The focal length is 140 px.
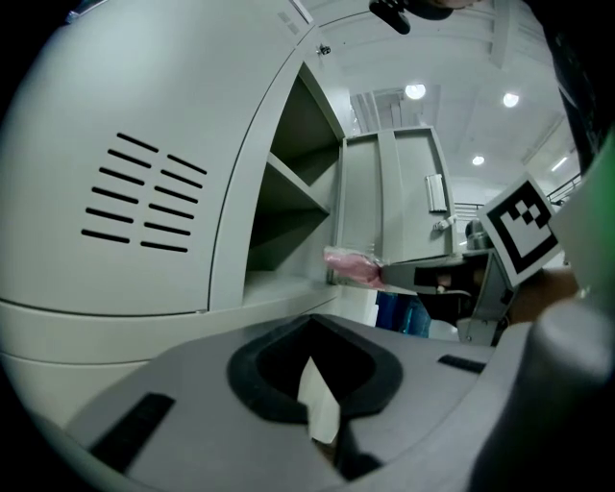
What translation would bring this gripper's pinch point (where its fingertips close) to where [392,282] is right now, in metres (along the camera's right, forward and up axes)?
(0.087, 0.039, 0.012)

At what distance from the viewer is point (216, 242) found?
0.10 metres

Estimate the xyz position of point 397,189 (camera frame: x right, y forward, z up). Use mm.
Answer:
(199, 285, 126)

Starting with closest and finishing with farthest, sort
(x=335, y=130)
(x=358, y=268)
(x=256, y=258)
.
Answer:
(x=358, y=268), (x=335, y=130), (x=256, y=258)

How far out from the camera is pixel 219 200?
9.7 centimetres

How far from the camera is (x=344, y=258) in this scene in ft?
0.59

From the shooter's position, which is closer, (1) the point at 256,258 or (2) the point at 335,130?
(2) the point at 335,130

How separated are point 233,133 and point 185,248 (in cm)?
10.1

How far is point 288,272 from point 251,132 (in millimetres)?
394

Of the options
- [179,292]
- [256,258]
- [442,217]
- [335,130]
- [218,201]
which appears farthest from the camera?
[256,258]

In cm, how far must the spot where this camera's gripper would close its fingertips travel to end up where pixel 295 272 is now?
33.6

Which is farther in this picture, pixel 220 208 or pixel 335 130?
pixel 335 130

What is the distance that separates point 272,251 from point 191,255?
0.43 meters

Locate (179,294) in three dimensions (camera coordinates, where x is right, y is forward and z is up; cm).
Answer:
(-8.5, 7.4, -3.2)

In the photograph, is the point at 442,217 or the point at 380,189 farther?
the point at 380,189

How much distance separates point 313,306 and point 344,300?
0.18 meters

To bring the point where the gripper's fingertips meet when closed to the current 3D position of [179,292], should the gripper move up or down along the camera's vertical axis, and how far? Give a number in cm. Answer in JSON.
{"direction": "up", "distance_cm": 2.3}

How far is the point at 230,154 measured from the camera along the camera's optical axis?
0.10m

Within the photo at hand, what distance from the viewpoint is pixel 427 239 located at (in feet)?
0.82

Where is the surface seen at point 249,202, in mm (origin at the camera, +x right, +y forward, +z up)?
(-53, 121, 39)

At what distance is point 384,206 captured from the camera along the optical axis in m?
0.29

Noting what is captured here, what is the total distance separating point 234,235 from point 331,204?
0.35 meters

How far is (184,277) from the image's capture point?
7.7 centimetres

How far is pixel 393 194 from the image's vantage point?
288 mm

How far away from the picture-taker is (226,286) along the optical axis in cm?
10.5

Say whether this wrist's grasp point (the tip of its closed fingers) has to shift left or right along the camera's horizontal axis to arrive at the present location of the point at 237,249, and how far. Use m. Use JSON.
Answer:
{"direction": "left", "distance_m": 0.067}

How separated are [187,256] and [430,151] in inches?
19.26
